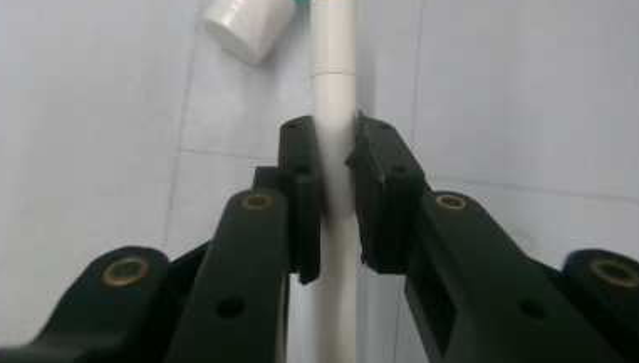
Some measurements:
When the surface at x=61, y=115 and the white pen seen at x=334, y=89 are compared by camera distance, the farther is the surface at x=61, y=115.
From where the picture was taken, the surface at x=574, y=81 is about 15.2 centimetres away.
The estimated depth of the surface at x=520, y=150 from the camera is 14.8 centimetres.
In camera coordinates, the surface at x=609, y=39 has a depth of 15.4 centimetres.
distance from the white pen seen at x=334, y=89 to the surface at x=609, y=39 is roughly 13.2 centimetres
The camera depth at the surface at x=29, y=178 is 14.3 centimetres.
